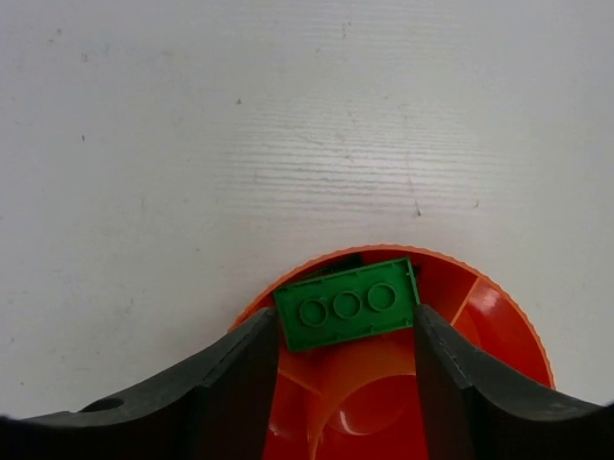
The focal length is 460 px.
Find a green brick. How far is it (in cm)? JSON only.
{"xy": [372, 299], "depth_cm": 20.8}
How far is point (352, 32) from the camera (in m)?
0.273
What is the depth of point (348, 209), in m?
0.274
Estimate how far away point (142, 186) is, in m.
0.256
